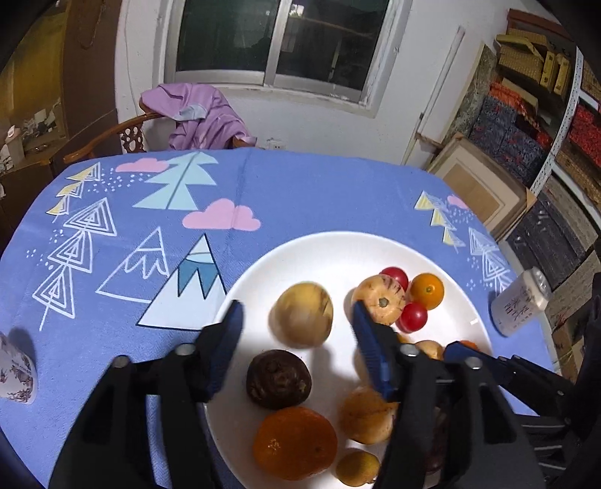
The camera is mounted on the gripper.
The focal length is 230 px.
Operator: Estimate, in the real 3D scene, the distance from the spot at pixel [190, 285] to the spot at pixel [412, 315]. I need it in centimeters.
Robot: 19.9cm
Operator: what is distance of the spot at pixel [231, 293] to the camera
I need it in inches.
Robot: 5.9in
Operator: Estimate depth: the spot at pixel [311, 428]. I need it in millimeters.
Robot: 91mm
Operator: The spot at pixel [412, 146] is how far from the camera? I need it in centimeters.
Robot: 120.1cm
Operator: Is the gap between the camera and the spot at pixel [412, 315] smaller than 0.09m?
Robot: no
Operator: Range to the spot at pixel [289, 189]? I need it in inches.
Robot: 11.9in
